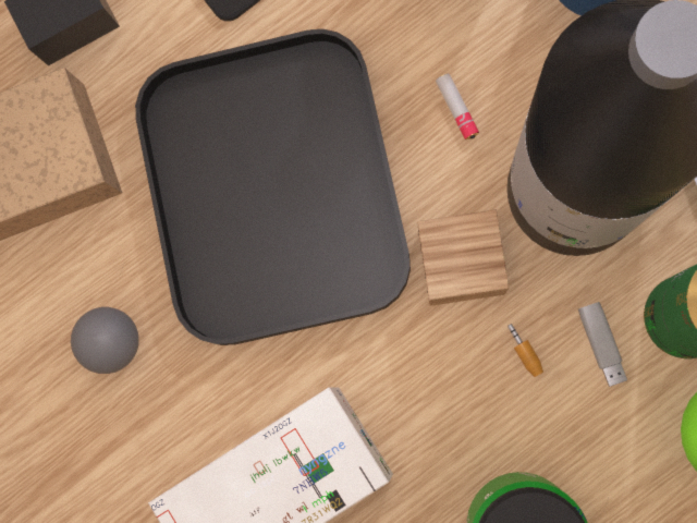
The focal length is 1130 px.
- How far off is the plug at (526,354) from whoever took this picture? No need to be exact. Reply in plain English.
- In camera coordinates, the plug at (526,354) has a depth of 709 millimetres.
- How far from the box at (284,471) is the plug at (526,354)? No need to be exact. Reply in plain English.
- Measured in 3D, the distance from the plug at (526,354) to the box at (284,471) is 171 millimetres.
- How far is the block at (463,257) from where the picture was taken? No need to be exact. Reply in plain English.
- The block at (463,257) sits 681 millimetres from the camera.
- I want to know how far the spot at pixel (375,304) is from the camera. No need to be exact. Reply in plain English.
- The range from the camera to the spot at pixel (375,304) is 728 millimetres.
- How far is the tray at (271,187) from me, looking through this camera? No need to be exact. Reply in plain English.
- The distance from the camera to the tray at (271,187) is 742 millimetres.
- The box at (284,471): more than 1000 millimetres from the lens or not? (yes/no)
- No
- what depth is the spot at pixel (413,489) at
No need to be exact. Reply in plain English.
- The scene depth at the spot at pixel (413,489) is 716 millimetres.
